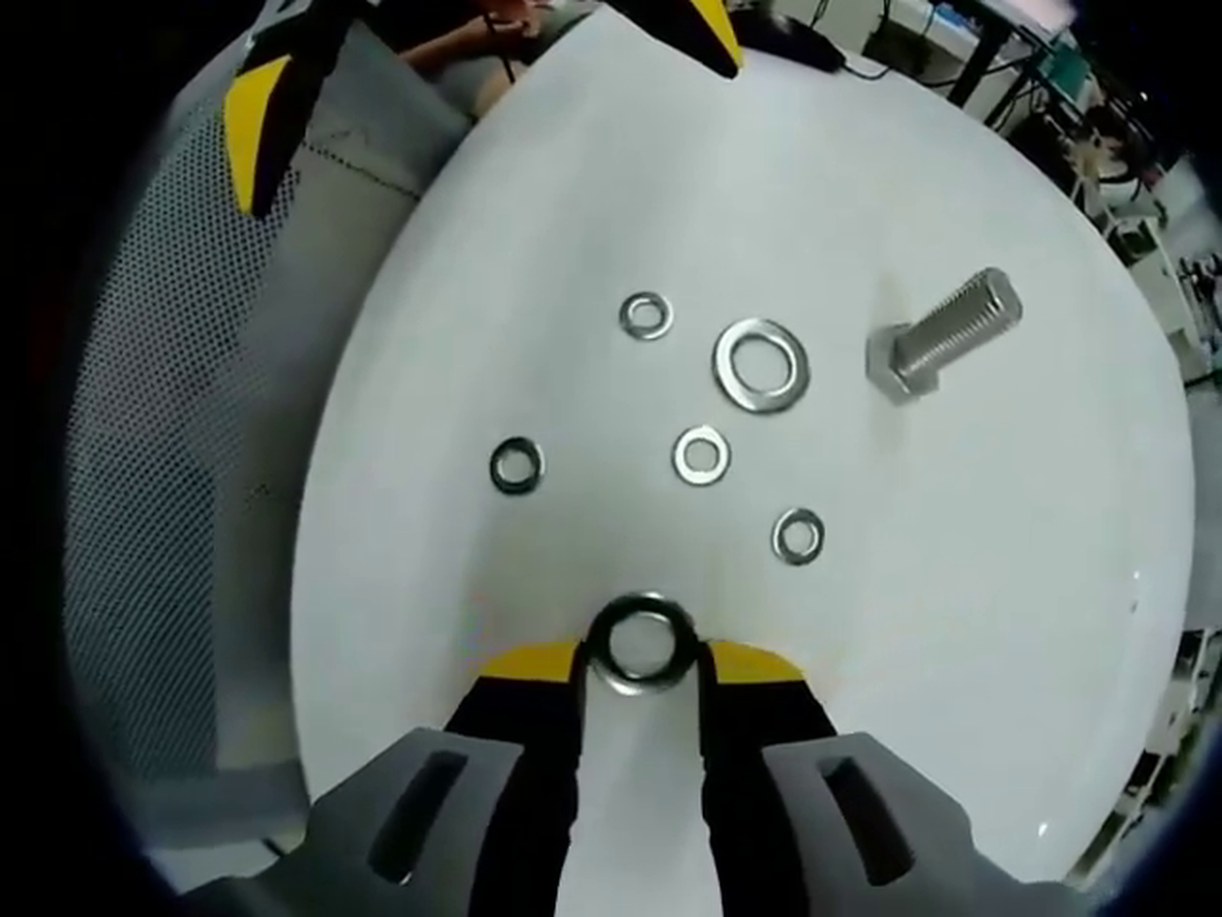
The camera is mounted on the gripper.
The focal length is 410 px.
**Question:** If this image were shown on a transparent display and viewed from its front, is the large bolt at (905, 354) to the left or right of the small washer at (701, 434)?
**Answer:** Right.

**Question:** For a viewer looking at a mirror reflection of this photo, which item sits on the left-hand side, the large bolt at (905, 354) or the small washer at (701, 434)?
**Answer:** The large bolt.

